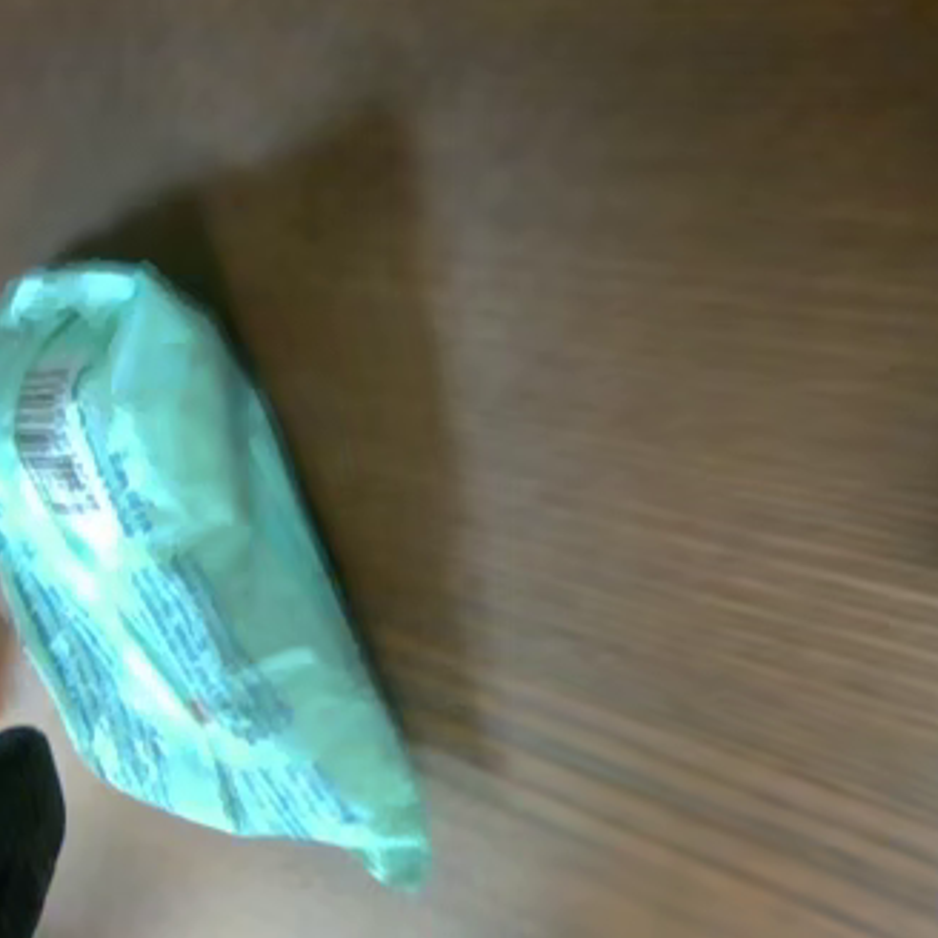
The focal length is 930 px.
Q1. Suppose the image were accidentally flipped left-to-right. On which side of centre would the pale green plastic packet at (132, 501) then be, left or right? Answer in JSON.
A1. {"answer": "right"}

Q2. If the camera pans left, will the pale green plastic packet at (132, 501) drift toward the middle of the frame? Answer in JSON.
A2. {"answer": "yes"}

